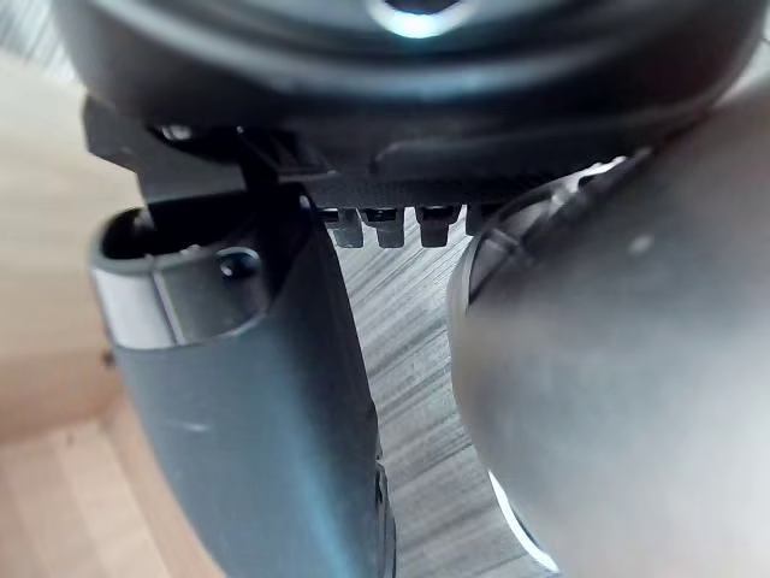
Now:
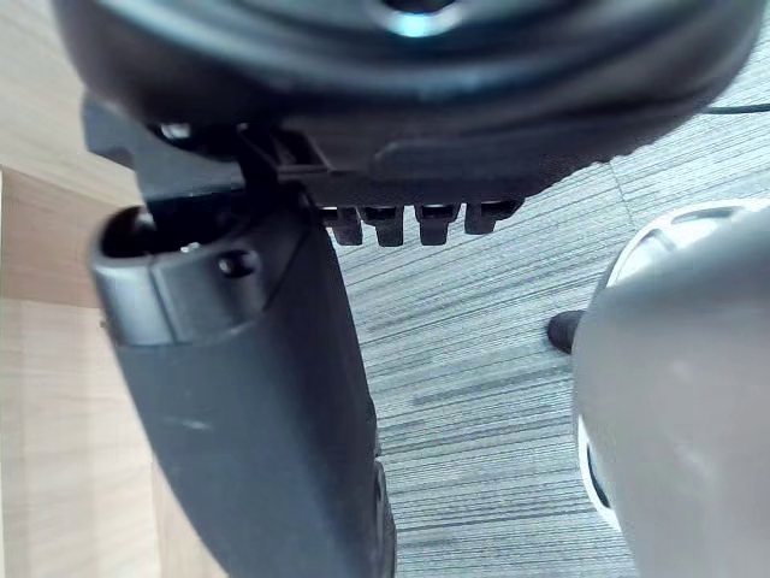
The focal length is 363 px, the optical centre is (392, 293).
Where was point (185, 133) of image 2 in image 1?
on the gripper
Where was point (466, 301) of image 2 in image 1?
hidden
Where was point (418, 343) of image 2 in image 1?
hidden
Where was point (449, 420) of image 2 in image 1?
hidden
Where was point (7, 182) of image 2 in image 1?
out of view
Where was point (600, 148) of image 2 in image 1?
on the gripper
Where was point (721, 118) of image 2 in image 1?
hidden
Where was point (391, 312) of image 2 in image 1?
hidden
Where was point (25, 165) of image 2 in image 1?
out of view
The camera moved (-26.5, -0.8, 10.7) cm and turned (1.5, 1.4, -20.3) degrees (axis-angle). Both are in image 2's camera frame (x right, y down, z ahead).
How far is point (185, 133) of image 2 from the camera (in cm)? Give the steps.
Match in image 1: it moves with the camera, so can't triangulate
Depth ~ 5.1 cm
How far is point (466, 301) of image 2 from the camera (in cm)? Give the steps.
Match in image 1: hidden, so can't triangulate
Depth ~ 61.3 cm
